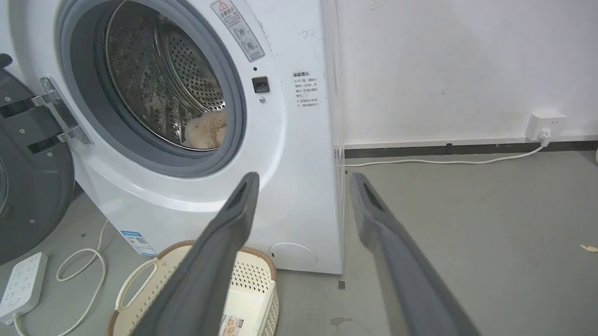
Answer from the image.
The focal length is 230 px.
Going straight from the surface at (208,272) to the surface at (530,254) covers 77.7 cm.
The estimated depth of the surface at (278,87) from the camera is 32.5 cm.
In camera coordinates, the surface at (208,272) has a depth of 6.3 cm.
